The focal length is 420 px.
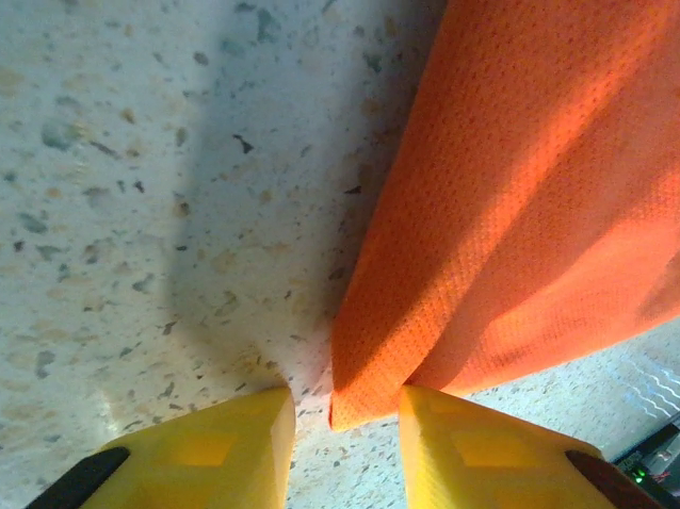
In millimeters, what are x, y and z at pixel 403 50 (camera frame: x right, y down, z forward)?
(10, -31, 63)

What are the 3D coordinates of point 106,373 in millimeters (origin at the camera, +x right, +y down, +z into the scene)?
(-37, 19, 65)

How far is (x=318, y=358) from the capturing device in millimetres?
89

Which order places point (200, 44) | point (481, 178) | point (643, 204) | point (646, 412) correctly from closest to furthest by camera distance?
point (200, 44) < point (481, 178) < point (643, 204) < point (646, 412)

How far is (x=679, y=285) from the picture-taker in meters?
0.153

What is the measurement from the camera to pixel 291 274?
0.074 meters

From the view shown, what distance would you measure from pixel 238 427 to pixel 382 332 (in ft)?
0.103

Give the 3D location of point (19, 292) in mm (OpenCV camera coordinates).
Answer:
(-41, 5, 53)

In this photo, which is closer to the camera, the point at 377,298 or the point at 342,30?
the point at 342,30

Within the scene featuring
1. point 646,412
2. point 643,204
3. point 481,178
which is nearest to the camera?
point 481,178

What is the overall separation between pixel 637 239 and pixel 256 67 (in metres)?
0.116

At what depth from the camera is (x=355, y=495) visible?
0.441 ft

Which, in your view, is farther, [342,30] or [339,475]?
[339,475]

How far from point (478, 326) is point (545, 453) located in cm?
4.1

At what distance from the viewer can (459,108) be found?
2.56 inches

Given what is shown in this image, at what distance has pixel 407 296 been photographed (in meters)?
0.079

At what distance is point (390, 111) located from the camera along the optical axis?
0.067m

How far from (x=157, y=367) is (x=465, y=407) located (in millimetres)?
55

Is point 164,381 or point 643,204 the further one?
point 643,204

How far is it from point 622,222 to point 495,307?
0.045 meters

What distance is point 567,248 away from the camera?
9.7 cm

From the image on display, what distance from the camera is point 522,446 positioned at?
65 mm
